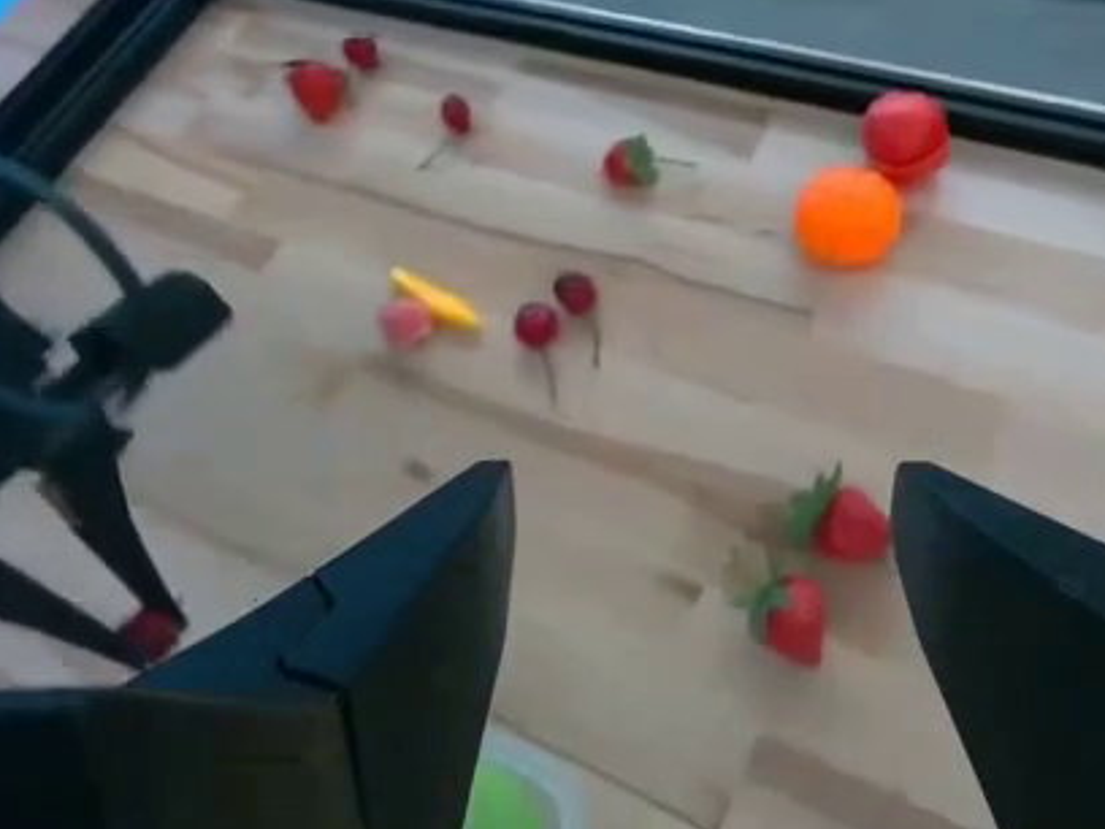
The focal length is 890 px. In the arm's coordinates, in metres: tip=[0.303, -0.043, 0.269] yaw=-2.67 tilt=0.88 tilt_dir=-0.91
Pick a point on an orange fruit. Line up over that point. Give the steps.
Orange fruit: at (849, 218)
Going straight down, the gripper lands at: (831, 726)
Error right in the picture ~ 0.031 m
Error up in the picture ~ 0.222 m
Picture right, in the arm's axes = (cos(yaw), sin(yaw)) = (cos(-2.67), sin(-2.67)) = (-0.891, -0.454)
Picture up, in the arm's axes = (-sin(yaw), cos(yaw)) = (0.454, -0.891)
Move = error right * picture right + error up * picture up = 0.031 * (-0.891, -0.454) + 0.222 * (0.454, -0.891) = (0.073, -0.212) m
New position = tip + move = (0.303, -0.043) + (0.073, -0.212) = (0.376, -0.255) m
Length of the move = sqrt(0.073**2 + (-0.212)**2) = 0.224 m
Already lined up (within 0.02 m)? 0.224 >= 0.02, so no
